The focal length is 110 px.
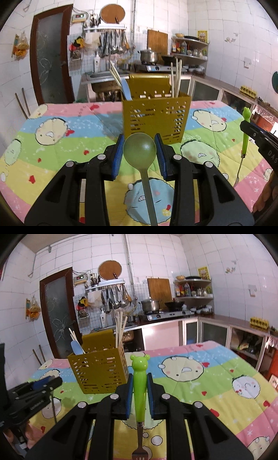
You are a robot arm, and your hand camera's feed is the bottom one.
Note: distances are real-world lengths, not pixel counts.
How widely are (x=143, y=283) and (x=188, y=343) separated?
3.885 feet

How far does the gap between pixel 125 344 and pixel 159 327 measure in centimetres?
56.7

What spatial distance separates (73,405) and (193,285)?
7.227 ft

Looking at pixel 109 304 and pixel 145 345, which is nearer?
pixel 145 345

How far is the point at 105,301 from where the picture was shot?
139.6 cm

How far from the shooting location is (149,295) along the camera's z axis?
1.62m

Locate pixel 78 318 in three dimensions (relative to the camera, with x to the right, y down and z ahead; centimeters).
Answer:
(-83.5, -41.1, 125.9)

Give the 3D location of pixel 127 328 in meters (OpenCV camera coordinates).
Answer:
(-0.128, -0.207, 1.118)

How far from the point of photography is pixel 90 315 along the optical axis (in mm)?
1433

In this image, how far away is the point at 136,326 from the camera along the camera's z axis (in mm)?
1141

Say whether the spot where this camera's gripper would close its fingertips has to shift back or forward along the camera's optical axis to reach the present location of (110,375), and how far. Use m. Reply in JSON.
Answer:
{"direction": "forward", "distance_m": 0.132}

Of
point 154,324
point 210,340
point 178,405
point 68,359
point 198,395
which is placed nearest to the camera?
point 178,405

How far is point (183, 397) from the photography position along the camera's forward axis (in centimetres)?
22.0

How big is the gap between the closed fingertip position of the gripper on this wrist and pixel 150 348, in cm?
121.7

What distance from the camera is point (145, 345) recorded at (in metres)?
1.25

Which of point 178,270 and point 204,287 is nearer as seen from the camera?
point 204,287

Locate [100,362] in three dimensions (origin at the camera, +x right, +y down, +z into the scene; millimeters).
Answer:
(-95, 35, 249)

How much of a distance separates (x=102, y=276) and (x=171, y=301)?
1.09 meters

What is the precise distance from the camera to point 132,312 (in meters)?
1.58

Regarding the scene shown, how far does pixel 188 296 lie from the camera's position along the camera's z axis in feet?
5.31

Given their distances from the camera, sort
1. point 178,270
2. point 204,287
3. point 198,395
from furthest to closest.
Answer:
point 178,270 → point 204,287 → point 198,395

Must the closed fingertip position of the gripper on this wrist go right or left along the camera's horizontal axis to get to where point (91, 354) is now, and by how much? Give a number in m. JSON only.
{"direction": "left", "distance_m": 0.117}

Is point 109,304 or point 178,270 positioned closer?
point 109,304

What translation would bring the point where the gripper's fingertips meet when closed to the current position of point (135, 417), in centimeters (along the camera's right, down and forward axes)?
(-1.1, 11.4, 6.7)

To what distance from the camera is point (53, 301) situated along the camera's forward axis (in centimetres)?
115.8

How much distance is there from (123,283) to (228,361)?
5.268 ft

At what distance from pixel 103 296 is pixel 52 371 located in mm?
1281
